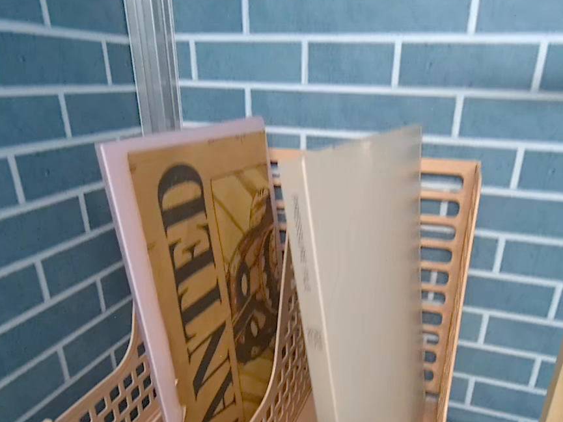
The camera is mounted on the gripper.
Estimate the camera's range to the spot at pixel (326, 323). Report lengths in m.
approximately 0.257 m
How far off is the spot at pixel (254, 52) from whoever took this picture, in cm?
approximately 48.6 cm
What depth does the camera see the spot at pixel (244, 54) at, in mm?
approximately 491 mm
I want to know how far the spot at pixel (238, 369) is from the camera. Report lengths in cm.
approximately 39.9 cm
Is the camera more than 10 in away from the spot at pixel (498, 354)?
yes
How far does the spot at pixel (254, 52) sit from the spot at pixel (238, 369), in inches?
approximately 11.9 in
